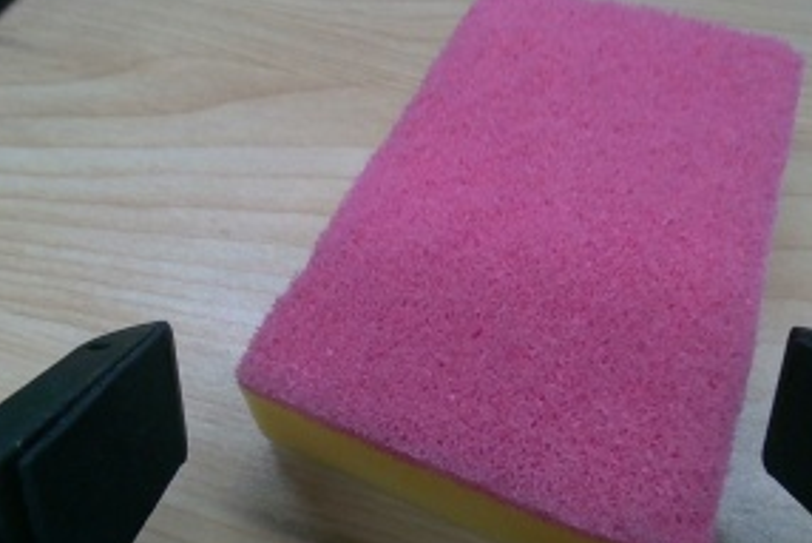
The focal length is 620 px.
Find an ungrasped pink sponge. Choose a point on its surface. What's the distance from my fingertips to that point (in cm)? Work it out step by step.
Where the fingertips would meet: pixel (468, 359), depth ≈ 11.2 cm
Ungrasped pink sponge: pixel (557, 268), depth ≈ 9.7 cm
Ahead = object depth − fingertip depth = 9.7 − 11.2 = -1.5 cm
Right of the fingertips ≈ 1.3 cm
Down from the fingertips ≈ -1.5 cm
Total distance = √(ahead² + right² + down²) = √((-1.5)² + 1.3² + (-1.5)²) = 2.5 cm
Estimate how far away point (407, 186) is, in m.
0.10
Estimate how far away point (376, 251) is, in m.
0.10
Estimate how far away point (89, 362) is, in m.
0.07
